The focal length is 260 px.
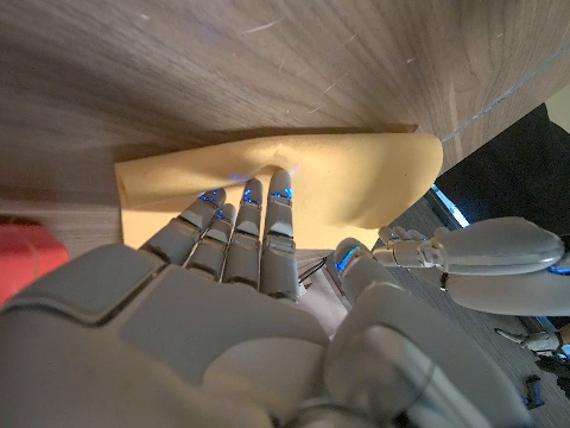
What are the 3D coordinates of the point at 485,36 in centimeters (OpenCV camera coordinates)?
(11.8, -9.8, 18.1)

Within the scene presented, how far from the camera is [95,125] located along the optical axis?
0.087m

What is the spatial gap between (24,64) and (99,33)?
0.022 m

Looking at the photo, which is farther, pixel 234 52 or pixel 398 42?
pixel 398 42

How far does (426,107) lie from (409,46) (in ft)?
0.261

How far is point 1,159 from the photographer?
7.8cm

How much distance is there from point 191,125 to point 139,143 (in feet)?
0.076

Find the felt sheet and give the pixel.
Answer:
(333, 178)

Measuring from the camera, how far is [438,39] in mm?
157

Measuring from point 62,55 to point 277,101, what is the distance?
0.084 meters

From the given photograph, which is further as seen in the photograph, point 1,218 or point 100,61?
point 1,218

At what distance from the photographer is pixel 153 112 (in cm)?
9.6

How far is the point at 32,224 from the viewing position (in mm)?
106

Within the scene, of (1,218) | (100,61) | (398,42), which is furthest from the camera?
(398,42)

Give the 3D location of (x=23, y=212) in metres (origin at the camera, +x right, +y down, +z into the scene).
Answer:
(-0.114, -0.001, 0.099)

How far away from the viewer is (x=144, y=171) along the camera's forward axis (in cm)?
11.1

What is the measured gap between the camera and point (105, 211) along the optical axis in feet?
0.405

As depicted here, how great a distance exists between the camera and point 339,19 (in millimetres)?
110
